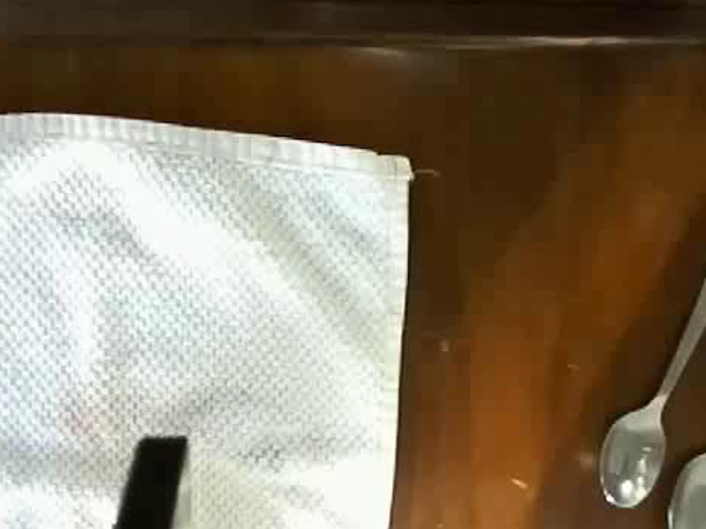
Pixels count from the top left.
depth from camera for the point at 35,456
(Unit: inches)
Close to 19.9 in.
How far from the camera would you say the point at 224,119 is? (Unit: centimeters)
It's 50.3 cm away.
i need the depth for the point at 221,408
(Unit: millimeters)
Somewhere near 512 mm.
